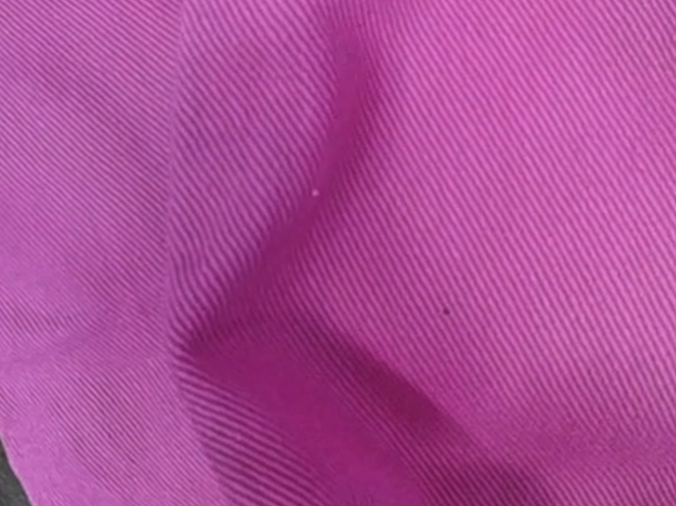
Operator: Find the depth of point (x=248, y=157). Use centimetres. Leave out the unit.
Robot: 9.8
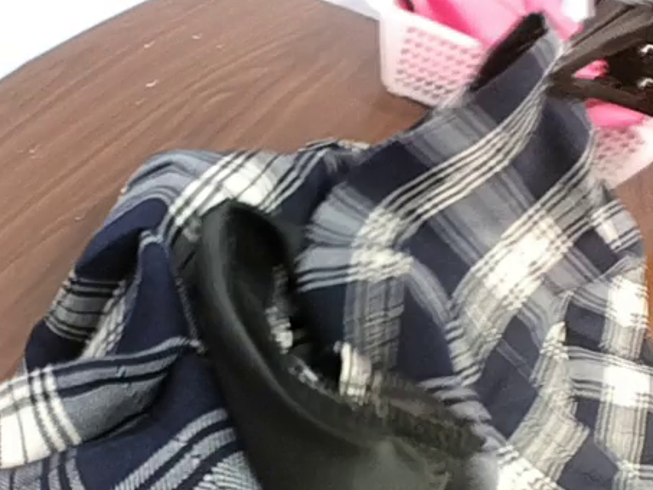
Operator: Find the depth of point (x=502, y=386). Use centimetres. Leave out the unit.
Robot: 26.4
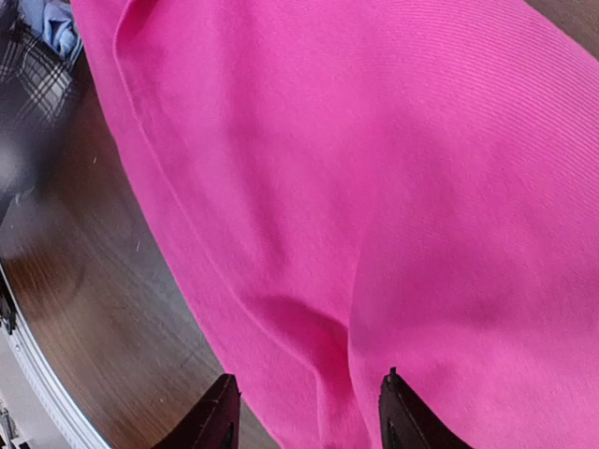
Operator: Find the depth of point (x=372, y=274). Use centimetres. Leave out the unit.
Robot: 13.7
